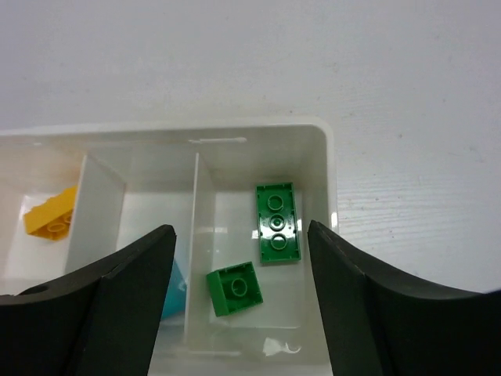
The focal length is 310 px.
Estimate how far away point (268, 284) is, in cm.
24.8
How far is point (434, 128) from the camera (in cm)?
27.6
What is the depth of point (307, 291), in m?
0.243
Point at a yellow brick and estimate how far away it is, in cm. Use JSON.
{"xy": [48, 221], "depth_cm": 25.1}
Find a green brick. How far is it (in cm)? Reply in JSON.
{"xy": [279, 242], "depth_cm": 24.8}
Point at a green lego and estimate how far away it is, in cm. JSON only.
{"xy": [233, 286], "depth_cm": 23.0}
